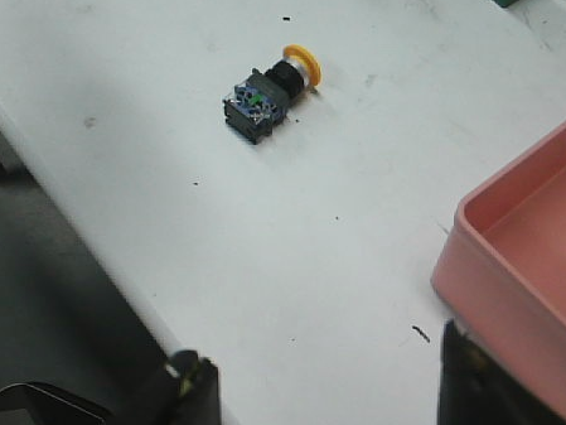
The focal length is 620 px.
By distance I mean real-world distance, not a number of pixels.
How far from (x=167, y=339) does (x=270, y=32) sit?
274mm

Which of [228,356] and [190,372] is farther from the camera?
[228,356]

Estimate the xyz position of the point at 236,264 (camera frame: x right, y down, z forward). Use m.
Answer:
(-0.032, 0.036, 0.430)

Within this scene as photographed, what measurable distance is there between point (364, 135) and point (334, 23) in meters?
0.117

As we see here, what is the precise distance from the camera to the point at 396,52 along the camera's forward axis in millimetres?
530

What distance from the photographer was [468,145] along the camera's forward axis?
0.489 meters

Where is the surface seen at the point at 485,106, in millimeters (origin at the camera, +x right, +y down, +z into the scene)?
(168, -88, 508)

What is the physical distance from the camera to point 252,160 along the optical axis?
1.542ft

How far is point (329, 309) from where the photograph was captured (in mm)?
418

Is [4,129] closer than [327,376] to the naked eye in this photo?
No

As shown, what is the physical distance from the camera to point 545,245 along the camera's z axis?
0.445 meters

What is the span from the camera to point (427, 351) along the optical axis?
0.408 meters

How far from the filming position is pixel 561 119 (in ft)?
1.657

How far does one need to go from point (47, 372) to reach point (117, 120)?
0.756 metres

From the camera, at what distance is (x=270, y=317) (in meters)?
0.413

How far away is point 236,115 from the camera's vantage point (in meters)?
0.462

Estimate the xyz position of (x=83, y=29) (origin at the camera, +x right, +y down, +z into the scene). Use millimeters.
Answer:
(-160, -147, 516)

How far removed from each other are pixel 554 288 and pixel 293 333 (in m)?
0.187

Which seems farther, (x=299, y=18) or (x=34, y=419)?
(x=34, y=419)

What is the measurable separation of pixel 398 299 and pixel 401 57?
21.9 cm

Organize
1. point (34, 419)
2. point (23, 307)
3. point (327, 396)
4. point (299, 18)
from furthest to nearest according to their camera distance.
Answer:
point (23, 307)
point (34, 419)
point (299, 18)
point (327, 396)

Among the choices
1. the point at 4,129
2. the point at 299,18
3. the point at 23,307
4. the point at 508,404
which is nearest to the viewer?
the point at 508,404

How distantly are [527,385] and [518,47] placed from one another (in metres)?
0.299
